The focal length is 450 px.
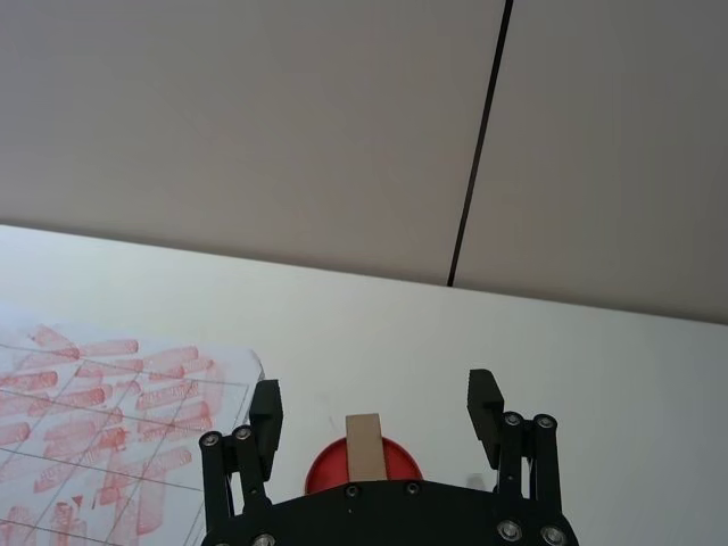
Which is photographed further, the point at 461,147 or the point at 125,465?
the point at 461,147

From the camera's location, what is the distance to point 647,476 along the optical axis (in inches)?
10.33

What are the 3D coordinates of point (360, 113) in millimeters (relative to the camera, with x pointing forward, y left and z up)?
(297, 2, 106)

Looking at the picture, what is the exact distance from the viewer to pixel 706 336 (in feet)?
1.100

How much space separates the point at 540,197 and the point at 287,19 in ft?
0.661

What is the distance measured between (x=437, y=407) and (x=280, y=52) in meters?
0.249

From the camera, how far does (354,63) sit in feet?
0.911

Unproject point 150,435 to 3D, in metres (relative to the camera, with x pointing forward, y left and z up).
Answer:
(0.269, 0.128, -0.098)

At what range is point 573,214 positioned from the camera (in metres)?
0.314

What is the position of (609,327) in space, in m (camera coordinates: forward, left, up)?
(0.340, -0.189, -0.041)

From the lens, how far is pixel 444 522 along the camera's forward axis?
0.329ft

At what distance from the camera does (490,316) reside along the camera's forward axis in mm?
347

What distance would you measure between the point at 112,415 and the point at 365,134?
244mm

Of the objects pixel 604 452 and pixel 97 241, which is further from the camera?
pixel 97 241

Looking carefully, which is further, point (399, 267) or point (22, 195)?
point (22, 195)

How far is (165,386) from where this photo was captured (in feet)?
0.966

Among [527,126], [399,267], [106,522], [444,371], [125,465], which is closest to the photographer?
[106,522]

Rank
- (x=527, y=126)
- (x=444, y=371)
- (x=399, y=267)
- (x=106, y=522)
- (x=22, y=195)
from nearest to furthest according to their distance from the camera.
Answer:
1. (x=106, y=522)
2. (x=527, y=126)
3. (x=444, y=371)
4. (x=399, y=267)
5. (x=22, y=195)

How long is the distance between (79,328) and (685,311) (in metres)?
0.461

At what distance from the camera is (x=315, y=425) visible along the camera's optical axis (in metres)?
0.278

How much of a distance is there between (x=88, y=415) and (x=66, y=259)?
0.555 ft

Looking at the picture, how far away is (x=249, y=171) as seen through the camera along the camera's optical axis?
1.122 ft

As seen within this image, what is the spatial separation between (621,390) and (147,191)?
15.48 inches
